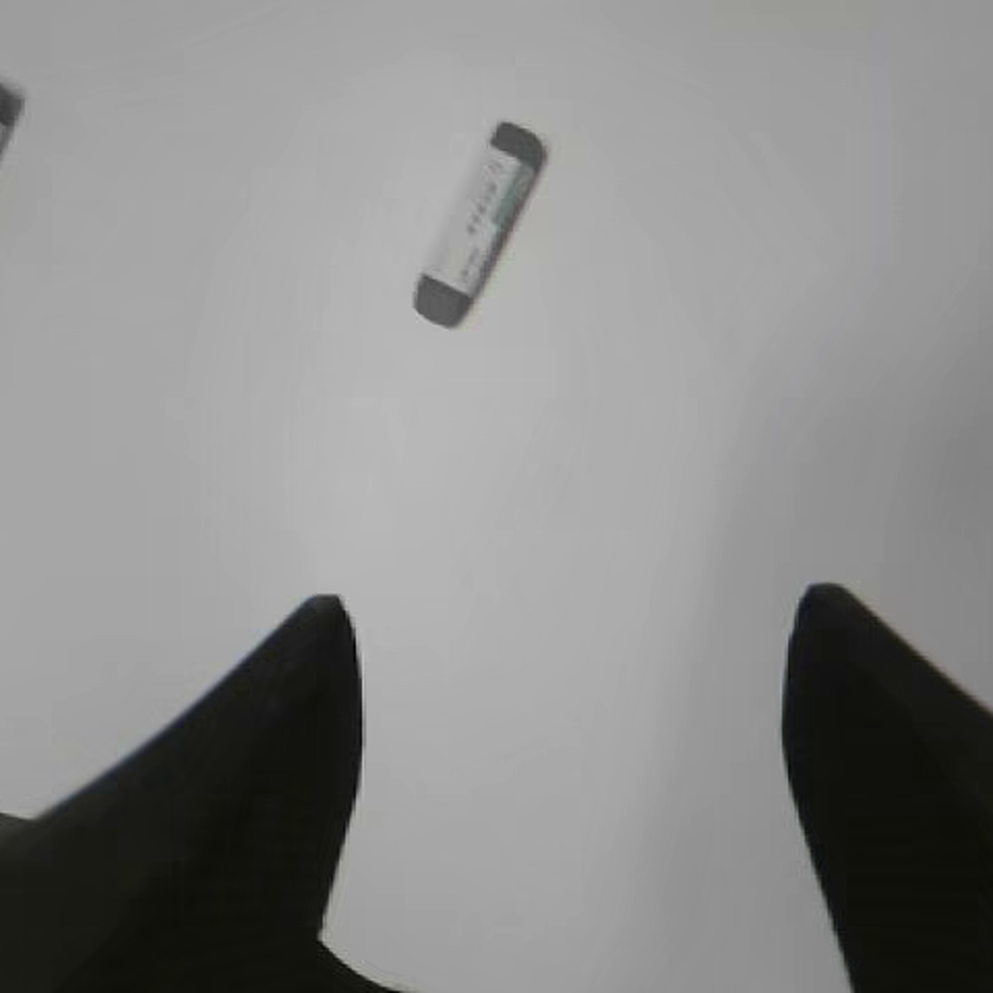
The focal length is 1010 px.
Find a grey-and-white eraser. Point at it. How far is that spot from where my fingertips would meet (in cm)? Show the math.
Where the fingertips would meet: at (575, 672), depth ~ 12.1 cm
Grey-and-white eraser: at (483, 218), depth ~ 31.0 cm
Ahead = object depth - fingertip depth = 31.0 - 12.1 = 18.9 cm
Right of the fingertips ~ -3.0 cm
Down from the fingertips ~ -9.9 cm
Straight-line distance = sqrt(ahead**2 + right**2 + down**2) = sqrt(18.9**2 + (-3.0)**2 + (-9.9)**2) = 21.5 cm
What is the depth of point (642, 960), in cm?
32.5
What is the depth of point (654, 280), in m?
0.316
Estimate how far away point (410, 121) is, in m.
0.320
